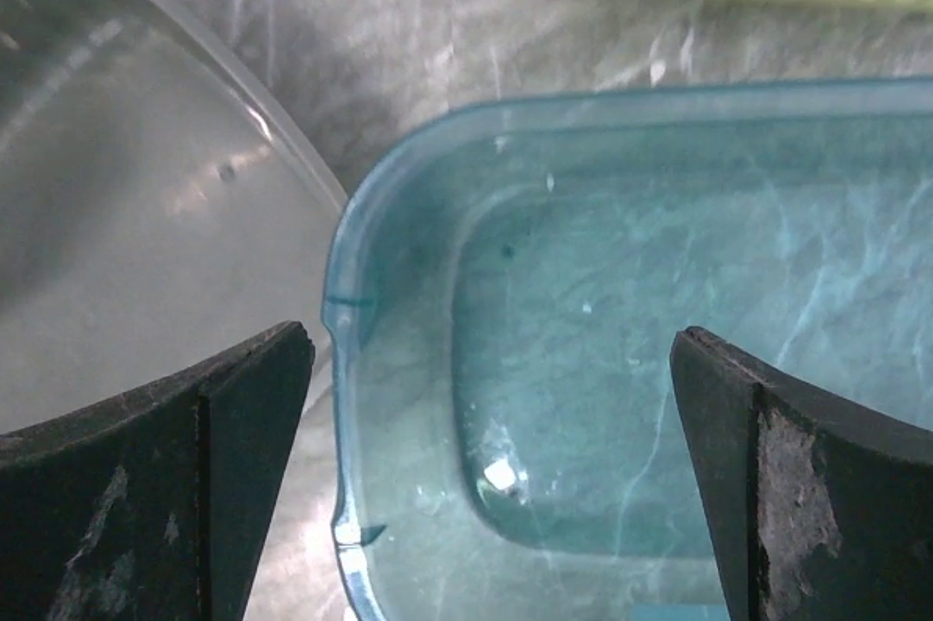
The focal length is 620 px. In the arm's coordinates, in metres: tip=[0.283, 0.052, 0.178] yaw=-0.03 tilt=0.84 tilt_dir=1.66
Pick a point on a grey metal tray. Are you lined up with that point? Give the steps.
Grey metal tray: at (168, 204)
Going straight down, the gripper lands at: (554, 280)
Gap right in the picture: about -0.213 m
Gap up in the picture: about 0.040 m
Picture right, in the arm's axes = (cos(yaw), sin(yaw)) = (cos(-0.03), sin(-0.03)) = (1.000, -0.030)
Picture up, in the arm's axes = (-sin(yaw), cos(yaw)) = (0.030, 1.000)
Move = gap right * picture right + gap up * picture up = -0.213 * (1.000, -0.030) + 0.040 * (0.030, 1.000) = (-0.212, 0.046) m
Goal = tip + move = (0.283, 0.052) + (-0.212, 0.046) = (0.071, 0.098) m
Length of the move = sqrt((-0.212)^2 + 0.046^2) = 0.217 m
Lined up (within 0.02 m)? 0.217 >= 0.02, so no
